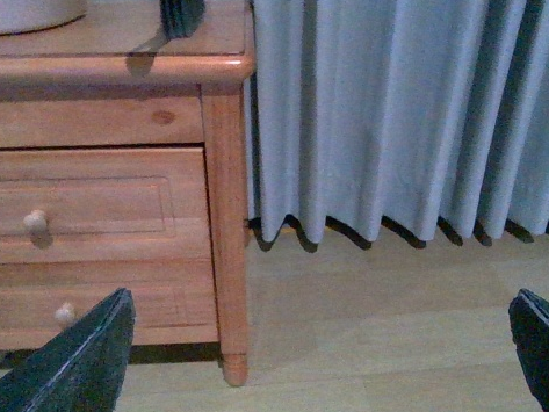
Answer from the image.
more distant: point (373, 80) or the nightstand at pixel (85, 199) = point (373, 80)
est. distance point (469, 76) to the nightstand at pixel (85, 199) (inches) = 26.1
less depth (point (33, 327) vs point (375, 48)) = point (33, 327)
